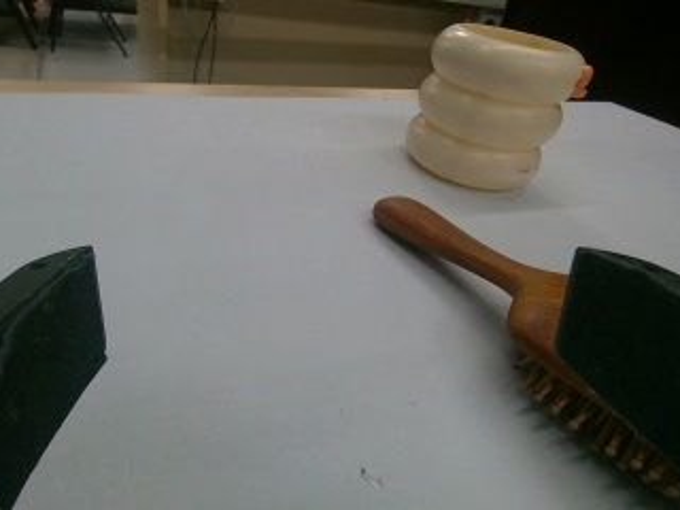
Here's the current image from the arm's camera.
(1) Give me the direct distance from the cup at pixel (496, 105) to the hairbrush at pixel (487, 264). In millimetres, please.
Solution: 142
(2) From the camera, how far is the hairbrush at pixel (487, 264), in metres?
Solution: 0.22
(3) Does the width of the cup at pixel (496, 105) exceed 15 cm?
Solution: no
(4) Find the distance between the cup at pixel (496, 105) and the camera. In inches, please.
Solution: 12
